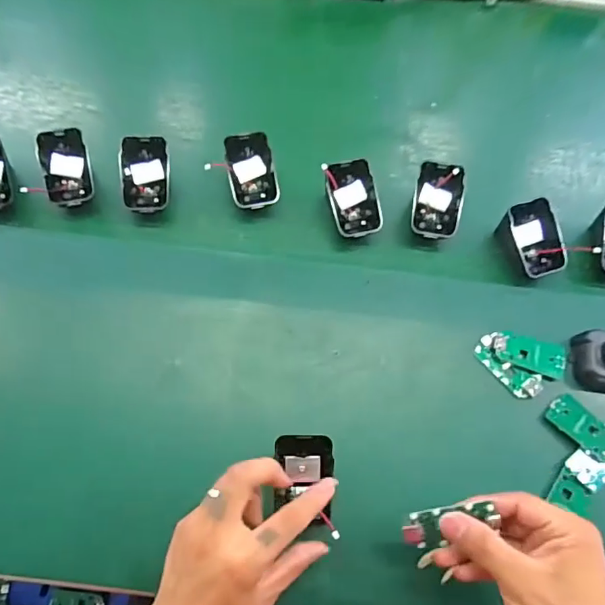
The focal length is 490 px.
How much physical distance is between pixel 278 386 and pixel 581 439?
0.254 meters

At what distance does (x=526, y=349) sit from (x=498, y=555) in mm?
199

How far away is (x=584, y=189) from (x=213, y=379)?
16.99 inches

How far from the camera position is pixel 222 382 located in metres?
0.416

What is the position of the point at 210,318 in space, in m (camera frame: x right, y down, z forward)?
(-0.083, 0.019, 0.431)

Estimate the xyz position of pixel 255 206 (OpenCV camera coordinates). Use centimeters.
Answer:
(-4.8, -8.5, 49.0)

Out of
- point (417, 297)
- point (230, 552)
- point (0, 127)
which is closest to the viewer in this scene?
point (230, 552)

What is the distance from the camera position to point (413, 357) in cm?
43.0

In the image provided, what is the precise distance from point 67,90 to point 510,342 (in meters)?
0.517

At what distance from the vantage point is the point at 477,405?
1.400ft

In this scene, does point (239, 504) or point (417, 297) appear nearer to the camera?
point (239, 504)

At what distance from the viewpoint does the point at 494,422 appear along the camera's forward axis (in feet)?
1.386

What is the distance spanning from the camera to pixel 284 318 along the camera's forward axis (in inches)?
17.11

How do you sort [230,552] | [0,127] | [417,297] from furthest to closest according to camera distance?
[0,127]
[417,297]
[230,552]

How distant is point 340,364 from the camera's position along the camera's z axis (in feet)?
1.392

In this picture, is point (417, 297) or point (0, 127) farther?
point (0, 127)

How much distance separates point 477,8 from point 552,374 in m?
0.487

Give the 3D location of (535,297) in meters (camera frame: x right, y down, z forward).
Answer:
(0.218, 0.003, 0.490)

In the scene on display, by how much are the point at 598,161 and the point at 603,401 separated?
263mm

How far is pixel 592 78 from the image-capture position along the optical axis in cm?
63.9

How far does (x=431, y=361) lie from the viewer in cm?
43.2

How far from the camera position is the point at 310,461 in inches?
14.68

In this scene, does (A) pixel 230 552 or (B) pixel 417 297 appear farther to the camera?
(B) pixel 417 297
